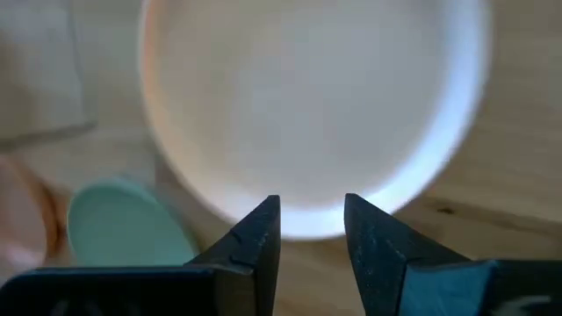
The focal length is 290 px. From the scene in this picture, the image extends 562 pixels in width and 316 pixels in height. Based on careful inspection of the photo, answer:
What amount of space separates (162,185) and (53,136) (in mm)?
176

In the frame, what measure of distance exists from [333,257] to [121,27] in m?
0.304

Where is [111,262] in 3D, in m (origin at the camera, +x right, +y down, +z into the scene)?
(-0.234, 0.137, 0.376)

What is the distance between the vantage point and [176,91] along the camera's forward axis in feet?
0.728

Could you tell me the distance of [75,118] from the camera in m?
0.338

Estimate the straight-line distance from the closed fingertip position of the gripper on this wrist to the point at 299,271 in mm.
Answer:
204

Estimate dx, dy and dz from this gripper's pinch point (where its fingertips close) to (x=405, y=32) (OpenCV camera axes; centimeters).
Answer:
(6.4, -9.8, 6.9)

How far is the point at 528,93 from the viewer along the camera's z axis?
0.184 m

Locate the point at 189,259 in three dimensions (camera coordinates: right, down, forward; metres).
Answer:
(-0.114, 0.117, 0.332)

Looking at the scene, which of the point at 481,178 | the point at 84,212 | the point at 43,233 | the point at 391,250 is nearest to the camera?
the point at 391,250

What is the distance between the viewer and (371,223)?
78 millimetres

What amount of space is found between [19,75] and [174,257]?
11.72 inches

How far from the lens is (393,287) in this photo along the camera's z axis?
0.217 feet

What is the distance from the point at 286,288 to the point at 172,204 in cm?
15.7

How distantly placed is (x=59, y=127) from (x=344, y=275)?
381 mm

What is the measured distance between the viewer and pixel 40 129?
0.367 meters

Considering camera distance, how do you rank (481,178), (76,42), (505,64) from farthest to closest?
(76,42) → (481,178) → (505,64)

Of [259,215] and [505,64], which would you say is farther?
[505,64]

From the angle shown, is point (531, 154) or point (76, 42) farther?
point (76, 42)

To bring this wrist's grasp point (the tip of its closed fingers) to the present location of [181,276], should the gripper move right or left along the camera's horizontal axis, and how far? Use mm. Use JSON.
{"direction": "left", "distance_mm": 23}

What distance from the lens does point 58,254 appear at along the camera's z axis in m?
0.439

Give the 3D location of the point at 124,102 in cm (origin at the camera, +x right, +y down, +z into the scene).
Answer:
(-17.5, -6.1, 30.4)

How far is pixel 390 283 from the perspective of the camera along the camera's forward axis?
0.223 ft

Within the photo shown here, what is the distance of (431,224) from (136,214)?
320 mm

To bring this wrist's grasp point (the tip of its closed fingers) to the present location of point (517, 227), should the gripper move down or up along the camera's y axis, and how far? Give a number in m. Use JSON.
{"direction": "down", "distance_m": 0.032}

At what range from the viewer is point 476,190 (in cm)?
21.2

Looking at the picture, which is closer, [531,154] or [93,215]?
[531,154]
